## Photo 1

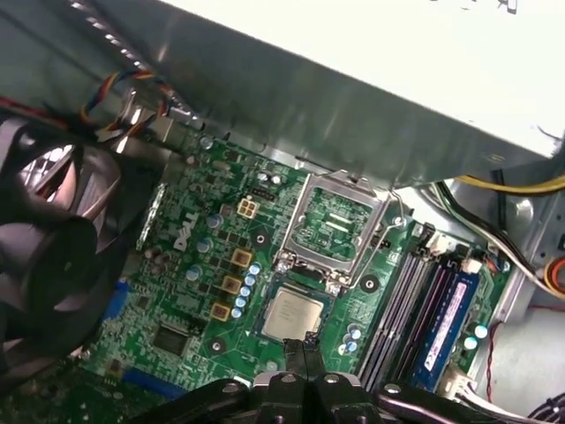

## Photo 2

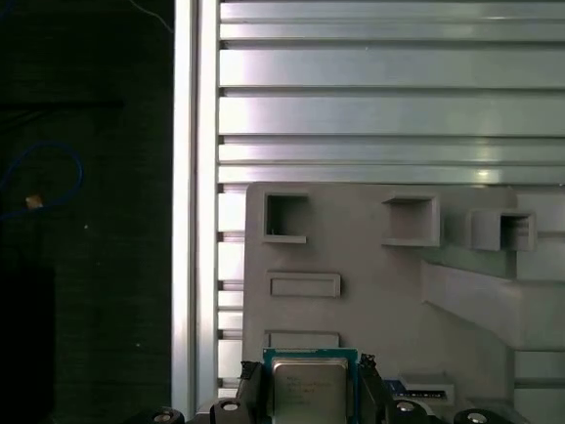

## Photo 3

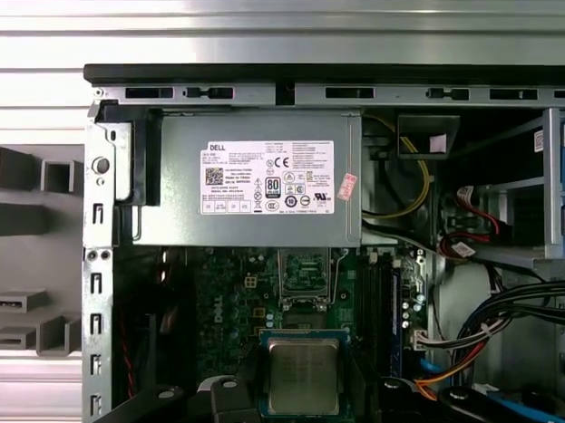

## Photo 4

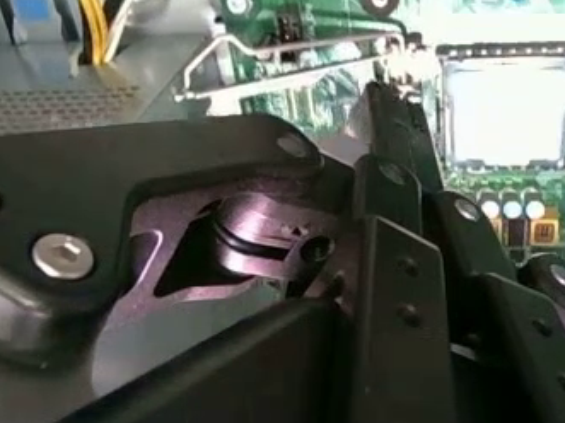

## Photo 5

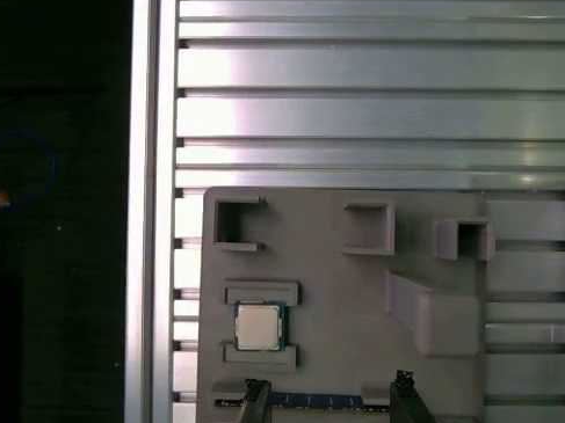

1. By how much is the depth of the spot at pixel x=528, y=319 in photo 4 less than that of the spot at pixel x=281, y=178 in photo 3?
11.5 centimeters.
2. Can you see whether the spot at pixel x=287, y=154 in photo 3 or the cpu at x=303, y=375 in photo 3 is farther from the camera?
The spot at pixel x=287, y=154 in photo 3.
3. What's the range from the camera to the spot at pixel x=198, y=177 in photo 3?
About 20.9 centimeters.
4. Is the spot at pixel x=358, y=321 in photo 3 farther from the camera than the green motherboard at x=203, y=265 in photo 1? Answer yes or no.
Yes.
